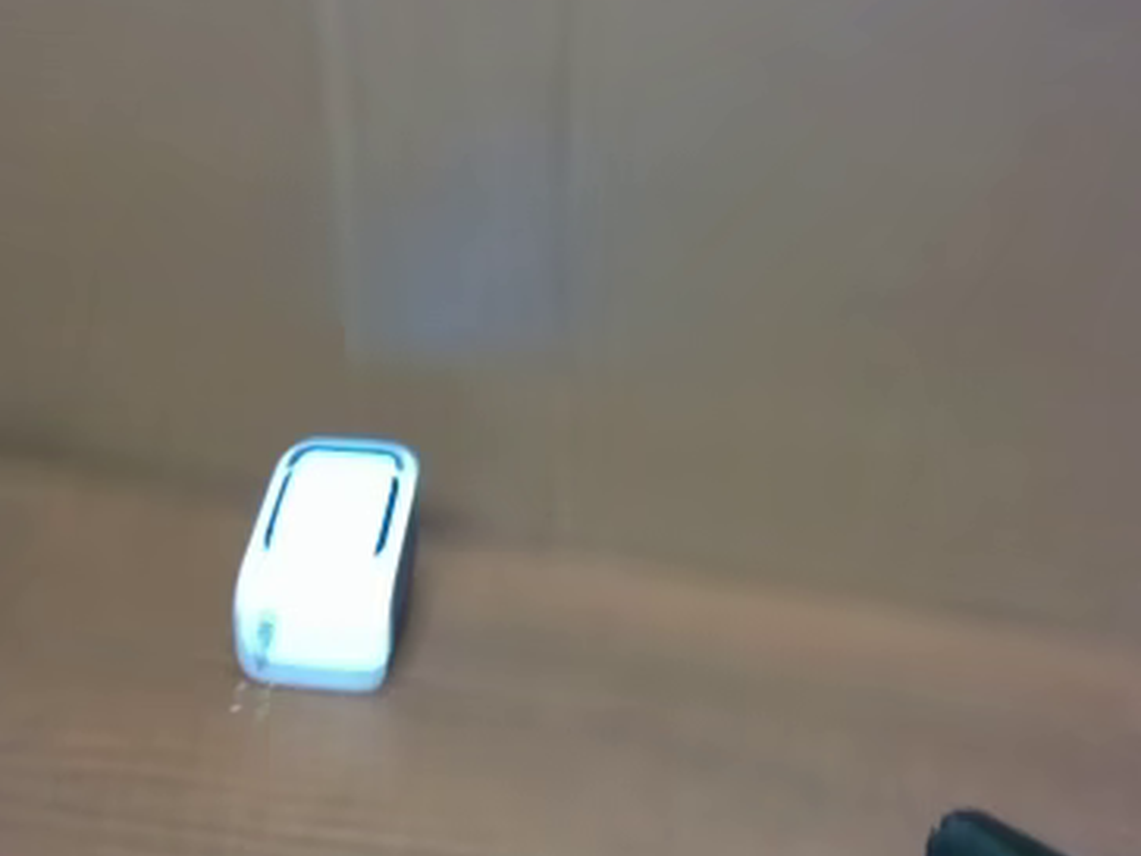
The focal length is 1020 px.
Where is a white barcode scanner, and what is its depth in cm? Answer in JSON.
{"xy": [324, 581], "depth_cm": 57.1}
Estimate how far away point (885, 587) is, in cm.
62.9
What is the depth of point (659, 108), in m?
0.550
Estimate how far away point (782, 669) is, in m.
0.585
